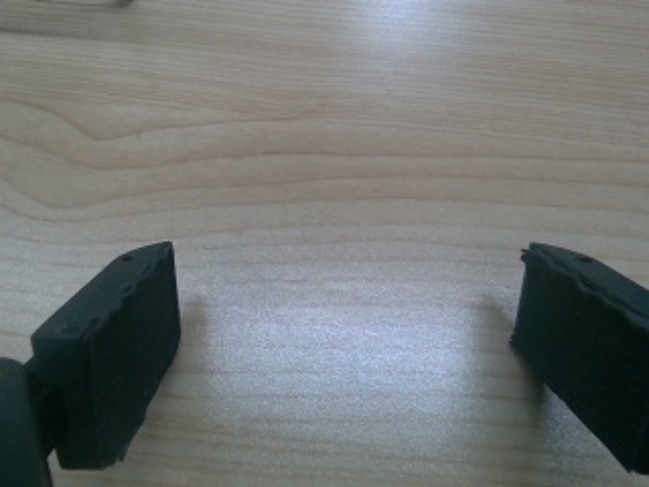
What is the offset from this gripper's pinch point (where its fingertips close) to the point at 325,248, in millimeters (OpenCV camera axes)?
(-5, -5, 3)

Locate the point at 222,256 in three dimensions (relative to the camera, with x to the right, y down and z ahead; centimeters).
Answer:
(-2.7, 0.3, 11.4)

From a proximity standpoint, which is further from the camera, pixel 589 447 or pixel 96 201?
pixel 96 201

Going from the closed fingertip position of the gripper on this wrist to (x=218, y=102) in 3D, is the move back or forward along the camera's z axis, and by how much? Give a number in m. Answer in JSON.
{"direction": "forward", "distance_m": 0.027}

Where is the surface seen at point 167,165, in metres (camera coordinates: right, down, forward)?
(-0.046, -0.023, 0.127)

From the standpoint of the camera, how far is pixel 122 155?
0.128 meters

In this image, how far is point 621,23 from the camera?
0.165 m

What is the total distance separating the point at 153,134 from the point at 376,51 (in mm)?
81

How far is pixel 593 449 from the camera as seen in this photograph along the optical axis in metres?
0.095

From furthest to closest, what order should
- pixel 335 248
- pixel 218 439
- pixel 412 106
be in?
pixel 412 106, pixel 335 248, pixel 218 439

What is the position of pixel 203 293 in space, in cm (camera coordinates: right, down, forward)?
(-3.0, 1.2, 10.9)

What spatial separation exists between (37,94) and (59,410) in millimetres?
121

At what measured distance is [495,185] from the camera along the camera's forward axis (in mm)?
128

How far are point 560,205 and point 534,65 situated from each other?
2.26 inches

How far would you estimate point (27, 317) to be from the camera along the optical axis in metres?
0.104

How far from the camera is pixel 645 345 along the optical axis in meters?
0.062

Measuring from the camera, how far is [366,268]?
11.3 cm

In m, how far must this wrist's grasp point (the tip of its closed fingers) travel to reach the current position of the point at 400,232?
0.019

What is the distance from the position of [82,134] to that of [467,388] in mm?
129

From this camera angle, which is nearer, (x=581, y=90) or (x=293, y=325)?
(x=293, y=325)

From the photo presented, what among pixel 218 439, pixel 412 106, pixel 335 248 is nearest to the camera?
pixel 218 439

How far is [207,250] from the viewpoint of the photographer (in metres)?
0.114

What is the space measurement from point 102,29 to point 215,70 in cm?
4.8

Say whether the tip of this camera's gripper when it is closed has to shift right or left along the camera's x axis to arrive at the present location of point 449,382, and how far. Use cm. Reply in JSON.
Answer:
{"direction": "right", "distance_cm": 2.3}

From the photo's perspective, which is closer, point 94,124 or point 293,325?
point 293,325

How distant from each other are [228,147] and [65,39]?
0.079m

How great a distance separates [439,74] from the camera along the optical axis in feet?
0.488
